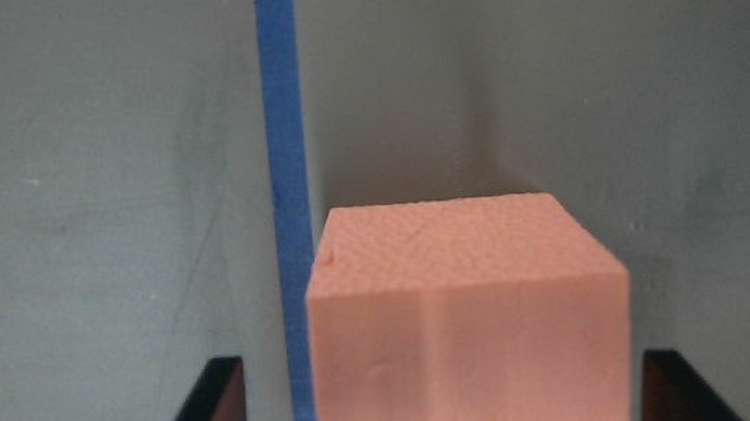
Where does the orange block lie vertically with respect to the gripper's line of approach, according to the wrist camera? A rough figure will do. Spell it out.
Up one inch

